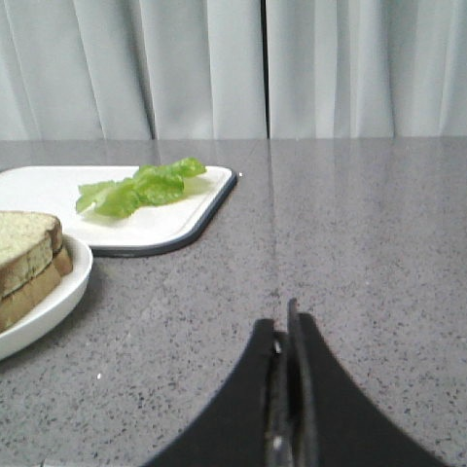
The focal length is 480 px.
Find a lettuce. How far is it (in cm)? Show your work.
Pixel: (157, 185)
Edges: (76, 210), (206, 168)
Span in the image = √((206 − 76)² + (210 − 168)²) = 137 px
Actual span ≈ 14.1 cm
Depth = focal length × actual span / span in the image = 480 × 14.1 / 137 = 49.4 cm
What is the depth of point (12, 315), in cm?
30.0
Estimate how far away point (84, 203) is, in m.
0.447
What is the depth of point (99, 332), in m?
0.295
